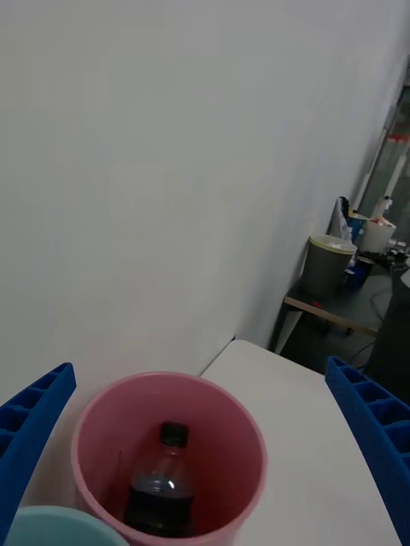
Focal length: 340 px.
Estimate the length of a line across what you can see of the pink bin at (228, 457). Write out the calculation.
True span ≈ 15.8 cm
Edges: (72, 459), (266, 459)
Span in pixels = 266 - 72 = 194 px
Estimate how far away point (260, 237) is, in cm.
75.5
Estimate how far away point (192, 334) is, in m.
0.579
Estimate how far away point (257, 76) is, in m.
0.470
